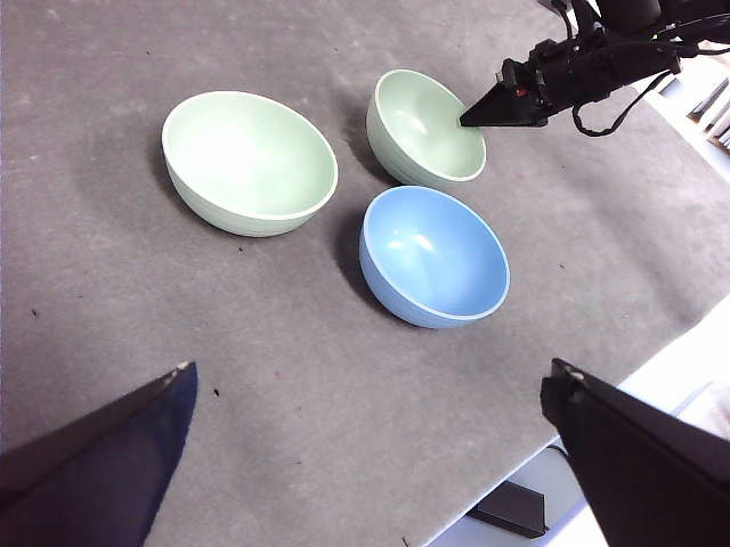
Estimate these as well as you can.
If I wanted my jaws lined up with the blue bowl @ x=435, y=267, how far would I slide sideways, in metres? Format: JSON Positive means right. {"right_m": 0.059}
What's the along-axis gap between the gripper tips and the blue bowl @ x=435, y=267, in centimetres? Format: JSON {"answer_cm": 34.5}
